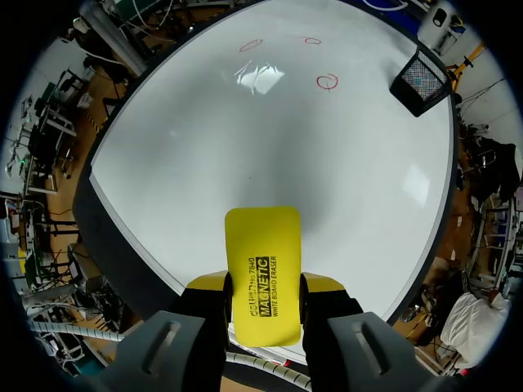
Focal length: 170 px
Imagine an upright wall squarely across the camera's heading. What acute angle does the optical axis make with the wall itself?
approximately 7°
